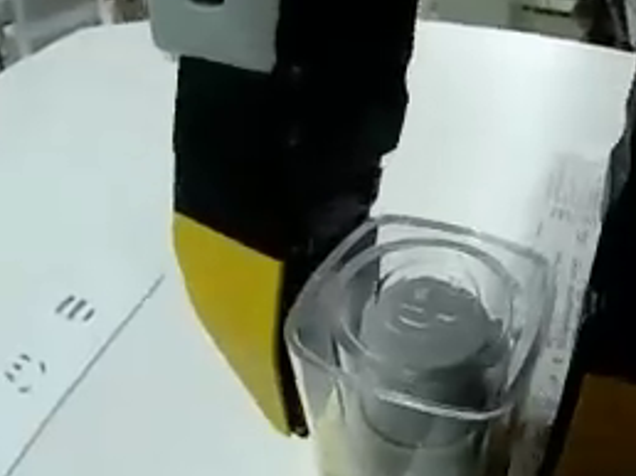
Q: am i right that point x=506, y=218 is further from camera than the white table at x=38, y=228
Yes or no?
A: no
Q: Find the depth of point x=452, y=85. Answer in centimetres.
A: 40.2 centimetres
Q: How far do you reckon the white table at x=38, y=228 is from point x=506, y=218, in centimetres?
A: 28.5 centimetres
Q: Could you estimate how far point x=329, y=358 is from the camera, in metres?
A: 0.068 metres
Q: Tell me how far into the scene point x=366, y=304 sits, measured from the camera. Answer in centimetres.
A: 7.0 centimetres
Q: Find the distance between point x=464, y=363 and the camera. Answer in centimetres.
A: 6.1 centimetres
